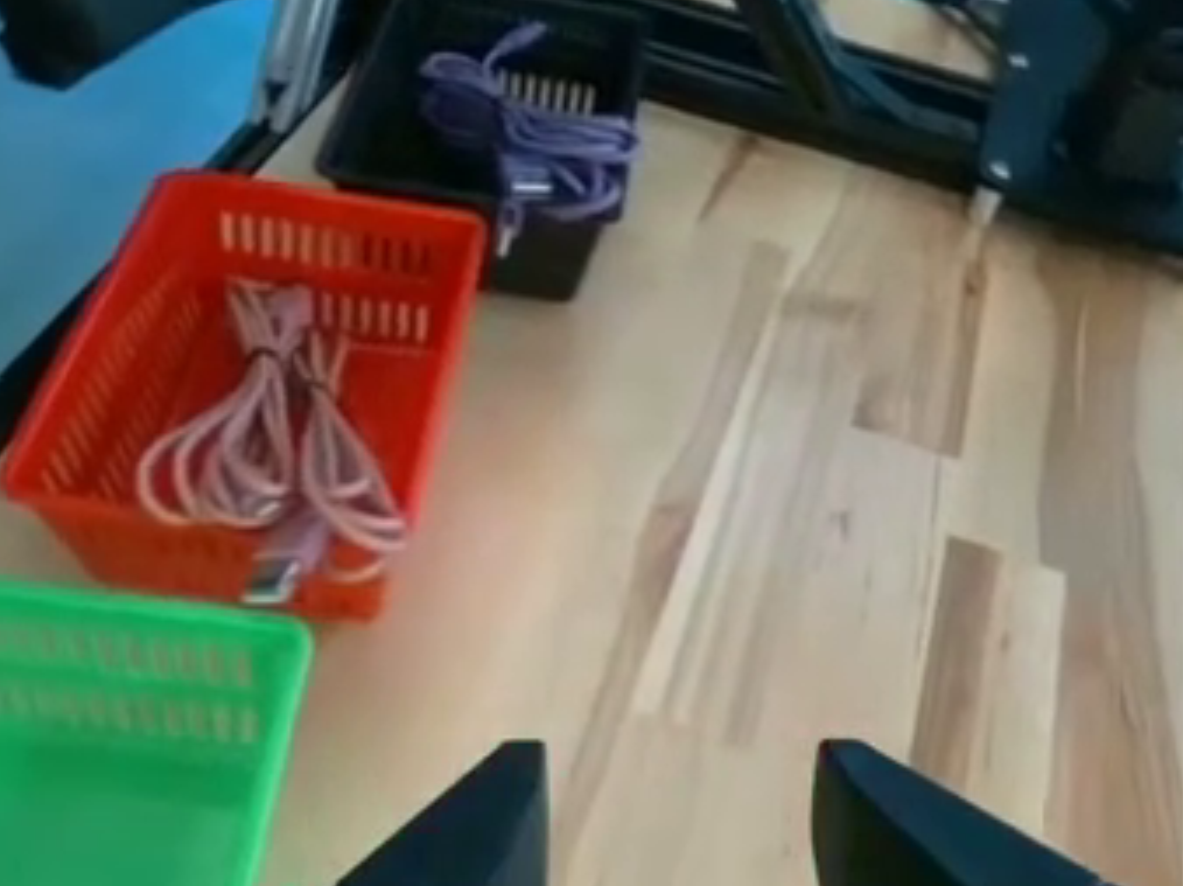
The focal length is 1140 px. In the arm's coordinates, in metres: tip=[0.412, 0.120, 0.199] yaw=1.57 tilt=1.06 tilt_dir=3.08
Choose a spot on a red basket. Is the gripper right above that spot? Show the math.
Red basket: at (383, 253)
Where the gripper would land: below the image
Error right in the image ~ -0.069 m
Error up in the image ~ 0.298 m
Image right, in the arm's axes = (cos(yaw), sin(yaw)) = (cos(1.57), sin(1.57)) = (0.001, 1.000)
Image up, in the arm's axes = (-sin(yaw), cos(yaw)) = (-1.000, 0.001)
Move = error right * image right + error up * image up = -0.069 * (0.001, 1.000) + 0.298 * (-1.000, 0.001) = (-0.298, -0.069) m
Goal = tip + move = (0.412, 0.120) + (-0.298, -0.069) = (0.114, 0.051) m
Length of the move = sqrt((-0.298)**2 + (-0.069)**2) = 0.306 m
Lined up (within 0.02 m)? 0.306 >= 0.02, so no
